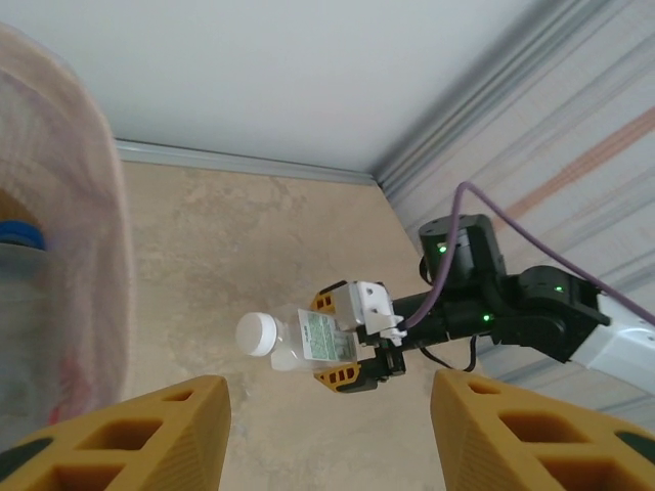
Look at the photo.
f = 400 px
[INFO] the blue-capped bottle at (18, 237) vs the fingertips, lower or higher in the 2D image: higher
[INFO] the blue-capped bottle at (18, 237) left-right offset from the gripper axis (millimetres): left: 176
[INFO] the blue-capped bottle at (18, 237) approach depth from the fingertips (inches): 5.3
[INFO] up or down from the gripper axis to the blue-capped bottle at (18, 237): down
